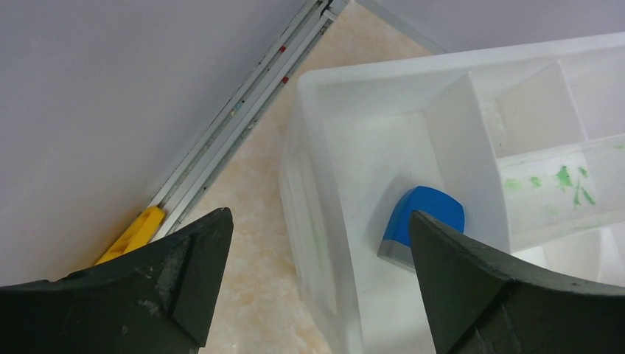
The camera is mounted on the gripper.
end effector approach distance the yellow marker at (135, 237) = 10.3 cm
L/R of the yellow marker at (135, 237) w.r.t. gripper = left
